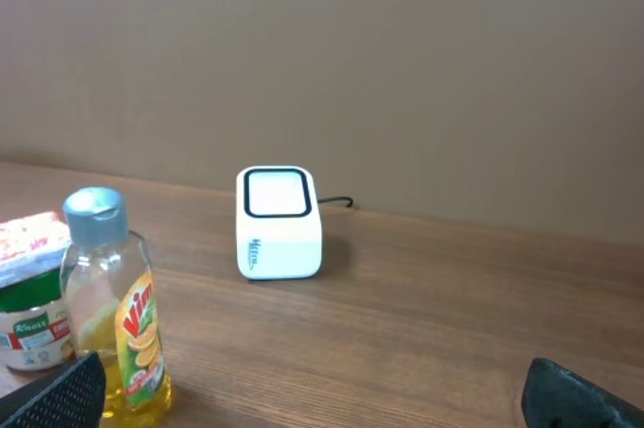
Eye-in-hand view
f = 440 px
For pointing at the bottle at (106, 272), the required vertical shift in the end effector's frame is down.
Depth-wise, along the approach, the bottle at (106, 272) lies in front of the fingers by 13.7 cm.
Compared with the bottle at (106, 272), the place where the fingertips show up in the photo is lower.
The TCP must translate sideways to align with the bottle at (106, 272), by 11.8 cm to the left.
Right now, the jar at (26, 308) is 29.4 cm from the gripper tips.
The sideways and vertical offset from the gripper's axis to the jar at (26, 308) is 20.5 cm to the left and 11.3 cm down.
